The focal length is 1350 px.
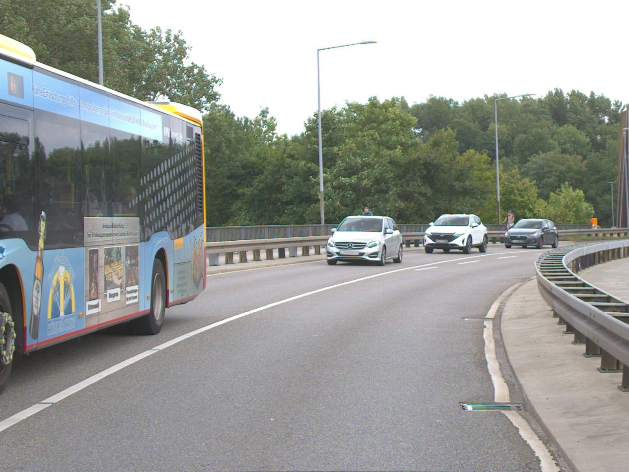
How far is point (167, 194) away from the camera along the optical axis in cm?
1712

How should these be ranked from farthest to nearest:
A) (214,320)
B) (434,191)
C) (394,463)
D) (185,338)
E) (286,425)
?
1. (434,191)
2. (214,320)
3. (185,338)
4. (286,425)
5. (394,463)

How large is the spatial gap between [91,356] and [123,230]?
139 centimetres

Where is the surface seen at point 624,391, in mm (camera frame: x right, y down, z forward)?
(2542, 1261, 11014)

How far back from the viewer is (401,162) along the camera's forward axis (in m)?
79.0

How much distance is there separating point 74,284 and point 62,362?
4.18ft

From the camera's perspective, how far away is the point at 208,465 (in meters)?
8.23

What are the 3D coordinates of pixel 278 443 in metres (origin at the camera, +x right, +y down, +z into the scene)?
(-0.24, 1.38, 9.04)

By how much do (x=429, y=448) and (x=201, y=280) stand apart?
33.6 ft

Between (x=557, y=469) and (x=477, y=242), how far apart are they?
153ft

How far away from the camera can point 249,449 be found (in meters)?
8.69

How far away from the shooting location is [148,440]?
8.98 meters

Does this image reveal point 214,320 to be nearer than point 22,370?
No

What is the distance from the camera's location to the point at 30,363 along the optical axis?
462 inches

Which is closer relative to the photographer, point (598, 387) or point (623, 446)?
point (623, 446)

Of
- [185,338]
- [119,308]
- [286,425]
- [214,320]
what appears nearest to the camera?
[286,425]

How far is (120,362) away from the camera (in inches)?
540

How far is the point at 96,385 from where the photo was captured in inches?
464

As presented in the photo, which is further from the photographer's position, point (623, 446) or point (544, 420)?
point (544, 420)

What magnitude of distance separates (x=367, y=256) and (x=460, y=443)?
32.2 metres

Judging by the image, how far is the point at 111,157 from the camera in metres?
17.3

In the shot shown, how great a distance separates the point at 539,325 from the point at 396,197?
199 feet

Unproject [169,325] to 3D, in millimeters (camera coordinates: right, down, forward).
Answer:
(-1838, 1127, 17132)
